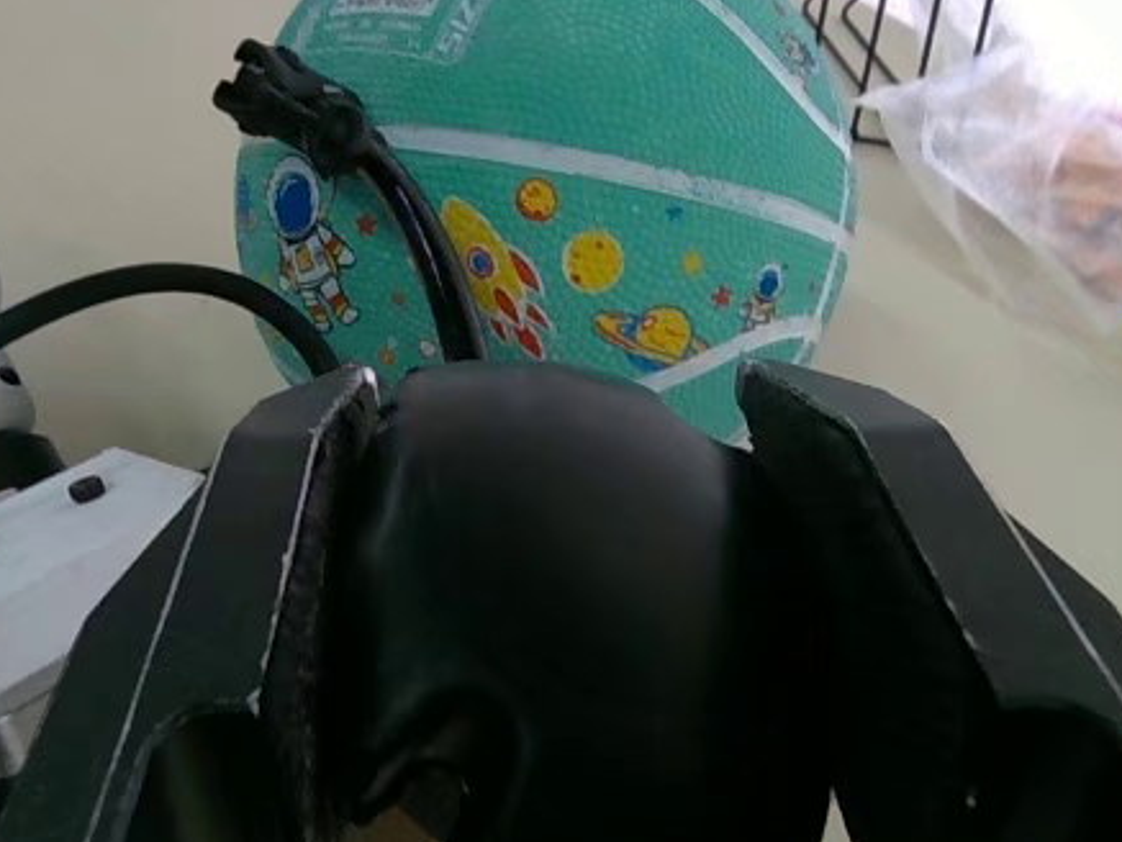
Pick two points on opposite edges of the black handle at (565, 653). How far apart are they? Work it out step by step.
Physical size ≈ 3.6 cm
Endpoints: (342, 653), (828, 653)
Apparent size = 828 - 342 = 486 px
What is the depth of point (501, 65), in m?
0.216
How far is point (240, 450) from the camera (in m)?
0.075
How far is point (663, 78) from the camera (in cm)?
21.7
